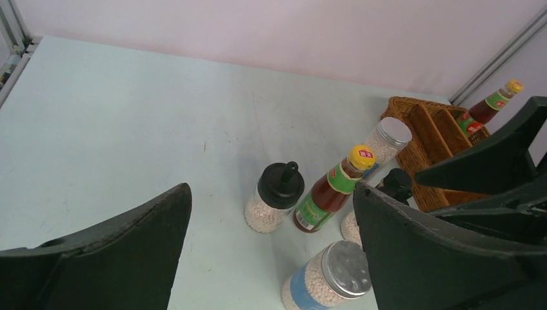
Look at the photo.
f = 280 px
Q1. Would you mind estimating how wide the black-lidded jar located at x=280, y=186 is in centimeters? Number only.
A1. 5.5

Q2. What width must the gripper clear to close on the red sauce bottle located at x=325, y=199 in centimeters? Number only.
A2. 4.5

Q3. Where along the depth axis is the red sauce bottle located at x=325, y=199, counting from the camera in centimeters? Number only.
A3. 38.8

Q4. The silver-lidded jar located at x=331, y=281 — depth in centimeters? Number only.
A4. 27.6

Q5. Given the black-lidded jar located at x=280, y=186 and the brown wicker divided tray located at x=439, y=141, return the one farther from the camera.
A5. brown wicker divided tray

